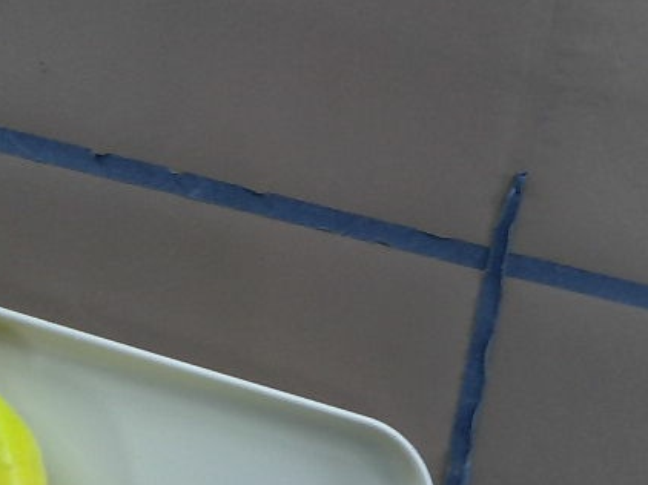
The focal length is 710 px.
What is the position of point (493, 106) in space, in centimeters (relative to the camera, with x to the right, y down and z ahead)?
(7.2, -5.7, 30.1)

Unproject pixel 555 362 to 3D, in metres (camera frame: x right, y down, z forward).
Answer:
(0.092, 0.048, 0.284)

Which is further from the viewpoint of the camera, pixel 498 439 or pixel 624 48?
pixel 624 48

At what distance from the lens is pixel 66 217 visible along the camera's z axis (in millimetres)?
275

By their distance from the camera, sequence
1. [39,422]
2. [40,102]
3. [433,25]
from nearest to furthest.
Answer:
[39,422]
[40,102]
[433,25]

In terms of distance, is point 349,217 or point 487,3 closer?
point 349,217

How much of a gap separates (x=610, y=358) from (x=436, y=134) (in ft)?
0.378

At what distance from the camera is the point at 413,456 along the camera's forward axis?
0.261m

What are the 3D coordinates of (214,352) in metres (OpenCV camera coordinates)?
(-0.042, 0.042, 0.271)

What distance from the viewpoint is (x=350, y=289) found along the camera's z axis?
0.923 ft

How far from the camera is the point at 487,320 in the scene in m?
0.285

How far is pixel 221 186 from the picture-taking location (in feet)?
0.930

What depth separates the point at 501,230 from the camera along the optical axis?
292 millimetres

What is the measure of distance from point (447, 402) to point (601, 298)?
7.8 cm

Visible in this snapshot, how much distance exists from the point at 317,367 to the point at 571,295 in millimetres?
108

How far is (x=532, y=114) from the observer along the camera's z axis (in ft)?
0.992

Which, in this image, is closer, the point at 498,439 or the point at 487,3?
the point at 498,439

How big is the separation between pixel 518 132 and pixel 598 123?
0.118 feet

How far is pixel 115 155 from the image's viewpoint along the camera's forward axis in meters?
0.281

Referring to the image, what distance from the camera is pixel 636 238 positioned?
0.976 feet

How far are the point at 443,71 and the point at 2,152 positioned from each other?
0.180m

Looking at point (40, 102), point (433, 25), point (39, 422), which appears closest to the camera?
point (39, 422)

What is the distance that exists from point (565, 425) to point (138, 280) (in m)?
0.176
